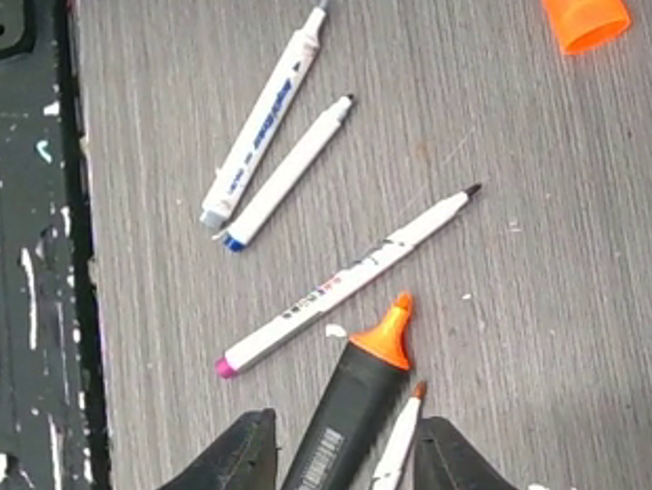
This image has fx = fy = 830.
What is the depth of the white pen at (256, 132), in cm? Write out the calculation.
True span ≈ 11.1 cm
Opposite edges: (207, 226), (327, 1)
Span in the image = √((327 − 207)² + (226 − 1)²) = 255 px
Distance = focal length × true span / span in the image = 830 × 11.1 / 255 = 36.1 cm
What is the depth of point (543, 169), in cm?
32.8
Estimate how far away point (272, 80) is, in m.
0.358
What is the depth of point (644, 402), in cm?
31.0
